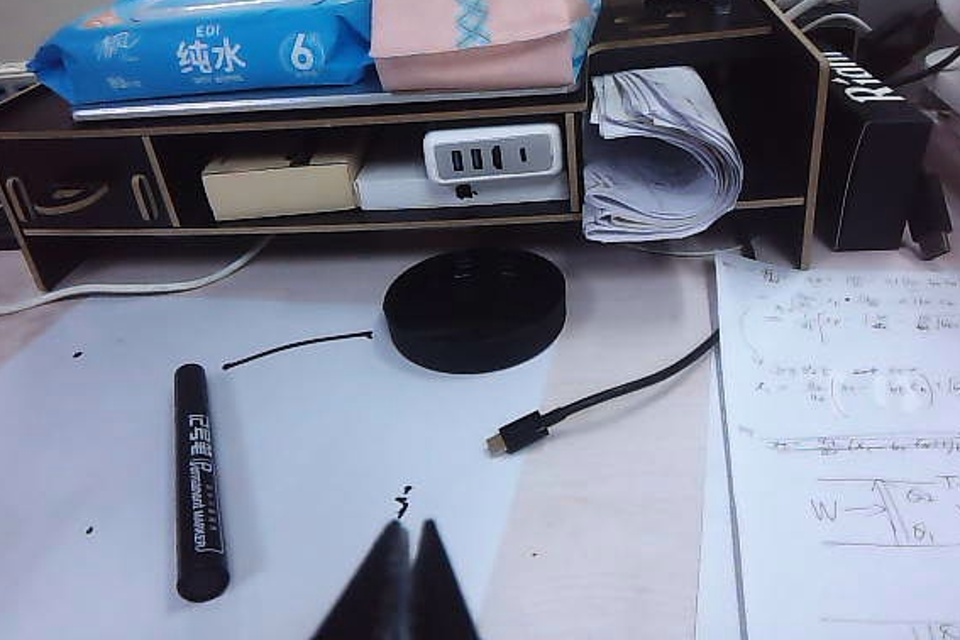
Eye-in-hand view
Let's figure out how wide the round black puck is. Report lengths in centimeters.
About 9.9 centimetres.
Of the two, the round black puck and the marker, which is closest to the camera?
The marker is nearer the lens.
